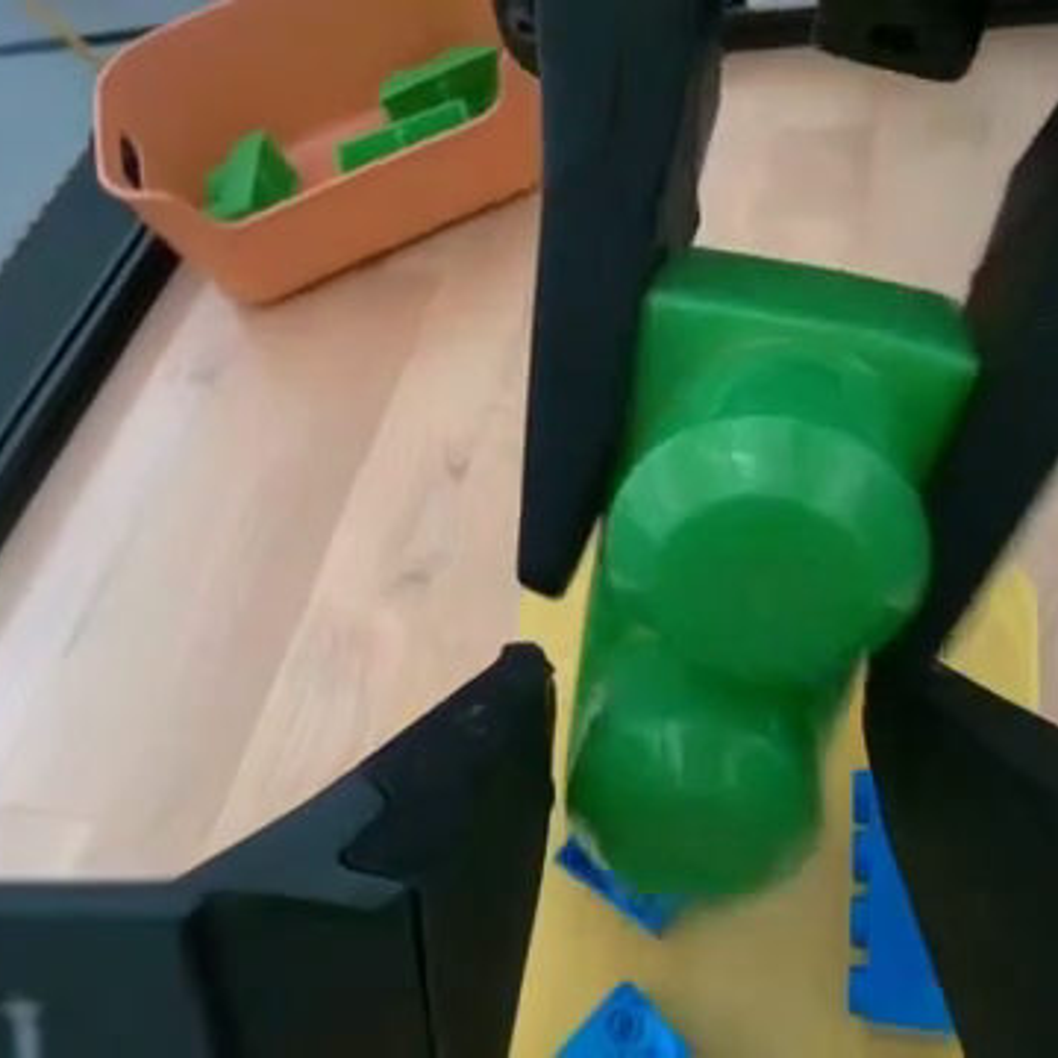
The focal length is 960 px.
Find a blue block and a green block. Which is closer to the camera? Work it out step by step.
Blue block: pixel (897, 1000), depth ~ 21.0 cm
Green block: pixel (251, 180), depth ~ 45.1 cm
Depths: 21.0 < 45.1
Closer: blue block
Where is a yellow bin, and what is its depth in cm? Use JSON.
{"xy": [742, 980], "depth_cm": 24.8}
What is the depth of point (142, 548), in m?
0.384
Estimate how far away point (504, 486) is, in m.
0.361
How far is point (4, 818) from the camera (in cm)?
32.8
